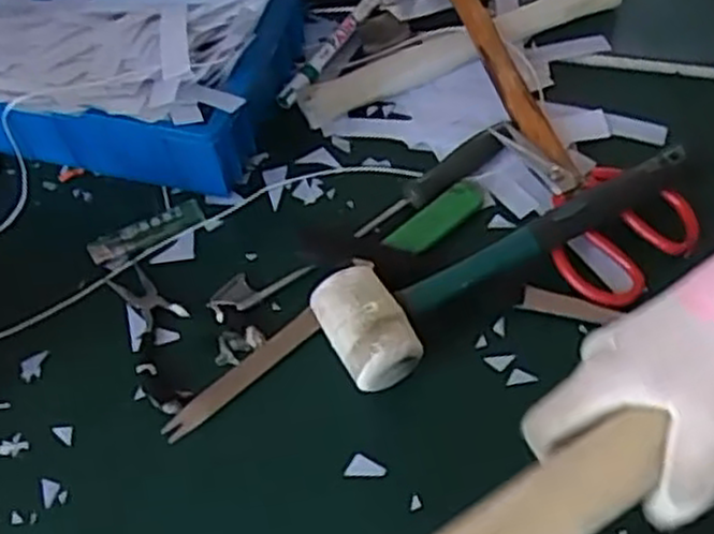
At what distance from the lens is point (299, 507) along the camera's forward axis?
1.579ft

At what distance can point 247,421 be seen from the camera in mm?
511

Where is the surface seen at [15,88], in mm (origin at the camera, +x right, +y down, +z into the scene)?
(-224, -117, 532)

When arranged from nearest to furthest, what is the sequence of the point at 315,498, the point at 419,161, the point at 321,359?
the point at 315,498 < the point at 321,359 < the point at 419,161

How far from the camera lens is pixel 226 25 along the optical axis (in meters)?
0.593

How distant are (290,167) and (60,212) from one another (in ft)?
0.573

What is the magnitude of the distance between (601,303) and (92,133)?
35.6 cm

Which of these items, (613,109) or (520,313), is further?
(613,109)

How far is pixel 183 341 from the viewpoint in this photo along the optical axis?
0.547 meters

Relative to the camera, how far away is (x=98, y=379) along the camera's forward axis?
532 millimetres

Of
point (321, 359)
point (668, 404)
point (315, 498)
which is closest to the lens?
point (668, 404)

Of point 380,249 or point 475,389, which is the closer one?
point 475,389

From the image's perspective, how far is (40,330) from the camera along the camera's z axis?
0.552m

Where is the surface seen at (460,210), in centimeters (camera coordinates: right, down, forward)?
(7.4, -4.1, 59.5)

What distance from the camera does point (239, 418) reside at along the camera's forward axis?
0.512 meters

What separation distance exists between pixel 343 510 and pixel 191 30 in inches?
13.91

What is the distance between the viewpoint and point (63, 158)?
630mm

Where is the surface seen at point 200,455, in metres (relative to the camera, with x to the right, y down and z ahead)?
(-0.095, 0.114, 0.500)

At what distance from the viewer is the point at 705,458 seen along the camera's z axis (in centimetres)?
33.1

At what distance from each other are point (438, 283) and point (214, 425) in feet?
0.546

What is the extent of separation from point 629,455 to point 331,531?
202mm

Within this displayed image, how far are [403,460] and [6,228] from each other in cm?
32.9

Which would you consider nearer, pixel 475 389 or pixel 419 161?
pixel 475 389
